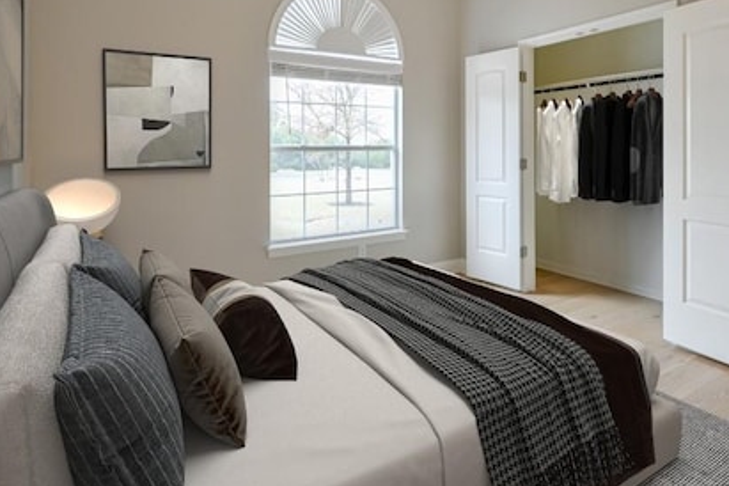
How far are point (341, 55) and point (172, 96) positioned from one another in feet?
4.30

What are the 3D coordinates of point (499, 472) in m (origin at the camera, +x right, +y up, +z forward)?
(0.37, -0.60, 1.34)

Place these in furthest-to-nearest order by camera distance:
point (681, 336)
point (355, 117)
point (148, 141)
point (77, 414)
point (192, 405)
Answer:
point (355, 117)
point (148, 141)
point (681, 336)
point (192, 405)
point (77, 414)

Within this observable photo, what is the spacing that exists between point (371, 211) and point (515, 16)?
2064 mm

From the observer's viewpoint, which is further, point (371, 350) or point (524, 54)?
point (524, 54)

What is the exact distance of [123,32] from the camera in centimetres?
326

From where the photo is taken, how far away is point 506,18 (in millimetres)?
3929

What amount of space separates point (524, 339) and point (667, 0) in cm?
248

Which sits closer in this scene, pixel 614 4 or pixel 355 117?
pixel 614 4

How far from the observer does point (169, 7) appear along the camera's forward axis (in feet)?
11.0

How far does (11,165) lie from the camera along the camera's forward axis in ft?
8.03

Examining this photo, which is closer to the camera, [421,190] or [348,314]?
[348,314]

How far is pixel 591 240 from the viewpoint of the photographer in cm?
429

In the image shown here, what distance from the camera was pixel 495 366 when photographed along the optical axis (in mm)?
1475

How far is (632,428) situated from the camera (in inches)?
61.8

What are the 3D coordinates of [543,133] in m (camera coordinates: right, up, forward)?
(1.59, 0.97, 4.12)

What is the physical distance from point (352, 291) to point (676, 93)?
218cm

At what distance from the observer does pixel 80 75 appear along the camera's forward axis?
3.20 metres

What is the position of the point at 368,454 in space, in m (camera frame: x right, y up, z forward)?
(0.02, -0.49, 1.22)

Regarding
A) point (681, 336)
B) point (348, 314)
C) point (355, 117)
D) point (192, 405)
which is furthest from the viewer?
point (355, 117)

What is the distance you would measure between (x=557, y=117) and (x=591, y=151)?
452mm

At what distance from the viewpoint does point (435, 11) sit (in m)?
4.32

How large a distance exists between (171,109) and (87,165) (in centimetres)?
60
